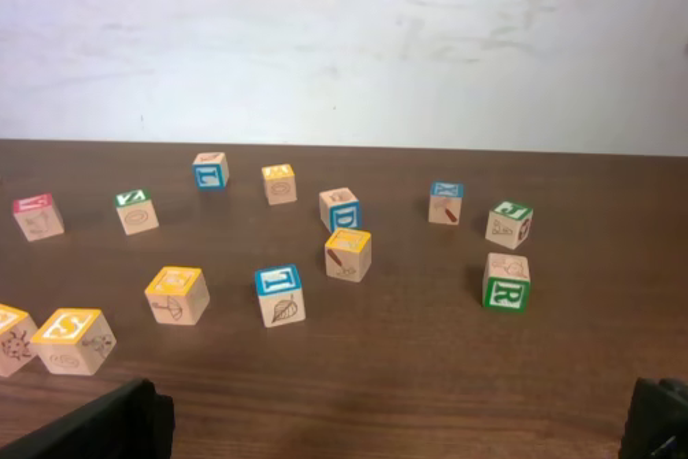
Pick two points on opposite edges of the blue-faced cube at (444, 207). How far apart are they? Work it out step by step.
Real size ≈ 4.0 cm
Edges: (443, 224), (447, 183)
Size in the image = √((447 − 443)² + (224 − 183)²) = 41 px
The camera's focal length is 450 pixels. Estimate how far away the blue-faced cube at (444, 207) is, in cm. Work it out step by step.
Distance from the camera = focal length × real size ÷ size in the image = 450 × 4.0 ÷ 41 = 43.9 cm
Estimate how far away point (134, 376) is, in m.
0.287
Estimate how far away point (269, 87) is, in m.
0.571
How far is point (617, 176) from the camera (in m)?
0.535
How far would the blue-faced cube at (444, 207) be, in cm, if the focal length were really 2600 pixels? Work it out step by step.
Distance from the camera = focal length × real size ÷ size in the image = 2600 × 4.0 ÷ 41 = 253.7 cm
